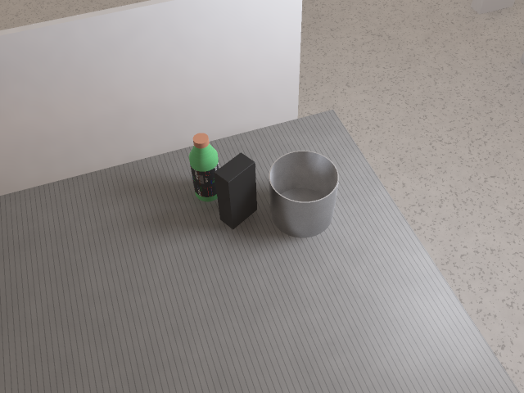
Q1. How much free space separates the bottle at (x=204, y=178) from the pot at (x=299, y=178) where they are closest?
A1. roughly 4.4in

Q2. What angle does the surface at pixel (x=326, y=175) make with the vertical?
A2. roughly 1°

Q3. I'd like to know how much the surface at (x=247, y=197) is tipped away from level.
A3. roughly 90°

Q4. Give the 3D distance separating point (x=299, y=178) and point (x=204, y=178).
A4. roughly 7.8in

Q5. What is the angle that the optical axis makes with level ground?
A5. roughly 50°

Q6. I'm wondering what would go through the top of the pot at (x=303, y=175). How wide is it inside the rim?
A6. roughly 5.1in

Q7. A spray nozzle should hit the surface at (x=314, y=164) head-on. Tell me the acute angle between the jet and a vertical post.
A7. roughly 90°

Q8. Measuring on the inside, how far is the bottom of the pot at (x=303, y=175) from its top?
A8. roughly 4.3in

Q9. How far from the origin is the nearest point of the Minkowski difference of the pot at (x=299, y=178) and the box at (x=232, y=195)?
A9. roughly 1.0in

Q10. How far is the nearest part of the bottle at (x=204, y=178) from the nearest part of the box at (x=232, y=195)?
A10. roughly 1.8in

